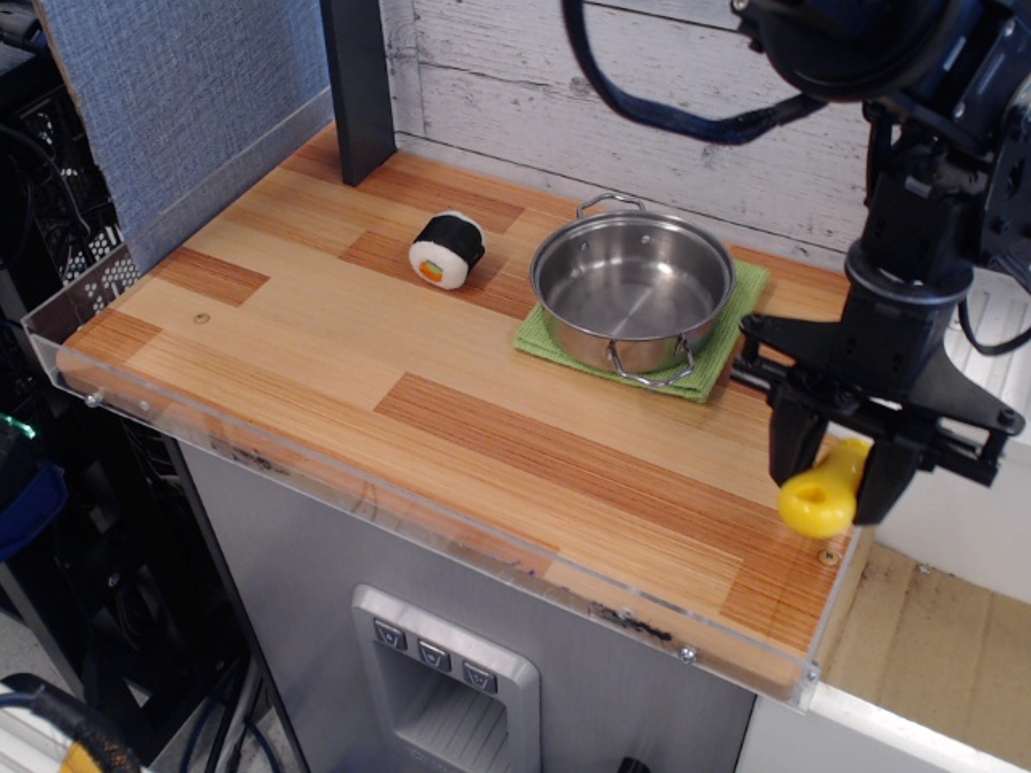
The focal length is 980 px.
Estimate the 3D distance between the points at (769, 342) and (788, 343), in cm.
0.7
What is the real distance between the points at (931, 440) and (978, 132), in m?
0.122
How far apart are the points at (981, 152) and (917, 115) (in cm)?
3.7
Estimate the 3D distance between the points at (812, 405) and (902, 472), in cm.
3.9
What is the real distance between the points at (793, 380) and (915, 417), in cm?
4.5
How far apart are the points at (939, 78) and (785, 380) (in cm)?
14.4
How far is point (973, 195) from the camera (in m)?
0.291
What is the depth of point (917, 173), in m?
0.300
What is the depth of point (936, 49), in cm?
21.3
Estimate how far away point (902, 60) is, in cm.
21.5
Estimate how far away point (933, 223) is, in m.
0.296
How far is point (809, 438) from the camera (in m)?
0.383
